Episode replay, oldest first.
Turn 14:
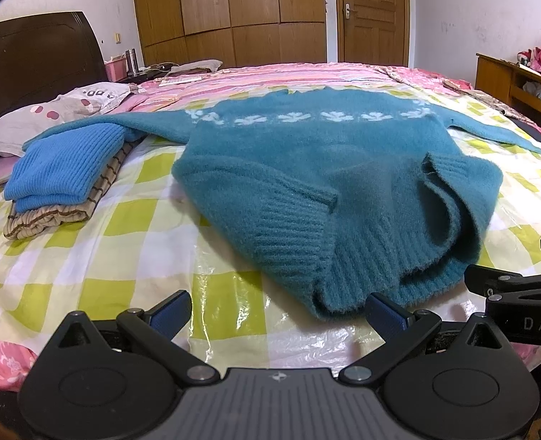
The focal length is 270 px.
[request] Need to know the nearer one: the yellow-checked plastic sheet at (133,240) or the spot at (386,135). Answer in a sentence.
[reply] That would be the yellow-checked plastic sheet at (133,240).
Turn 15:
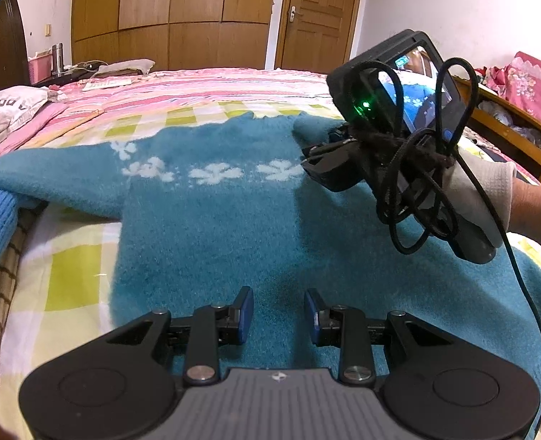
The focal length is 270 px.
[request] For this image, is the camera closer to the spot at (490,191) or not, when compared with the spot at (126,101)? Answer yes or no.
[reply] Yes
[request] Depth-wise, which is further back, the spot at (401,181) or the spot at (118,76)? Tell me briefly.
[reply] The spot at (118,76), by depth.
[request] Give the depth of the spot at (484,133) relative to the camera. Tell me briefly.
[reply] Roughly 114.0 cm from the viewpoint.
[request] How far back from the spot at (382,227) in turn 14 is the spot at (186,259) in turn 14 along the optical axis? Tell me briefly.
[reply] 3.8 cm behind.
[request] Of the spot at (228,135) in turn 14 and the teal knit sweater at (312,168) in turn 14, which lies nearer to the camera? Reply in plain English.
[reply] The teal knit sweater at (312,168) in turn 14, by the look of it.
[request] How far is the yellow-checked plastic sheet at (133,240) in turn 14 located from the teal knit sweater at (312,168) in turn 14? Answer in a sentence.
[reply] The distance is about 20.0 cm.
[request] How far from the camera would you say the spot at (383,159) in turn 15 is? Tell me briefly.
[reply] 13.1 cm.
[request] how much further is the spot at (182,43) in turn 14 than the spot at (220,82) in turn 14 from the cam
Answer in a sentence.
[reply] That's about 98.1 cm.
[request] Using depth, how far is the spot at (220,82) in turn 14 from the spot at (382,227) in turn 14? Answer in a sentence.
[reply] My estimate is 93.0 cm.
